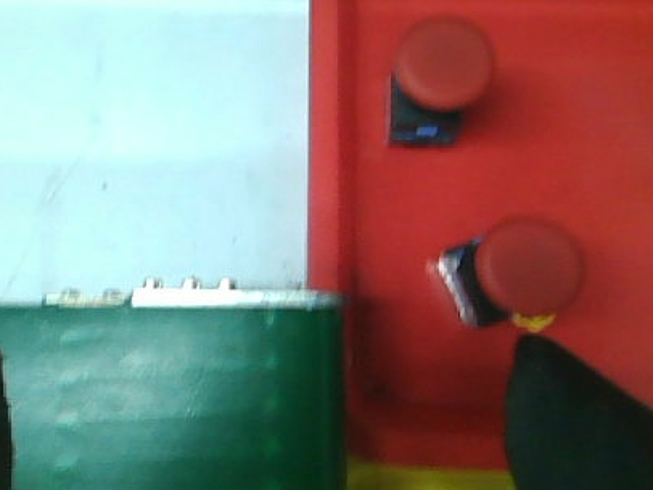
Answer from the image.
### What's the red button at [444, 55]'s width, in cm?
4 cm

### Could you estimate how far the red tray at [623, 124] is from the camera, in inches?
15 in

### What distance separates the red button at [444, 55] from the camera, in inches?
12 in

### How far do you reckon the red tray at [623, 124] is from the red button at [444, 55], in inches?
5 in

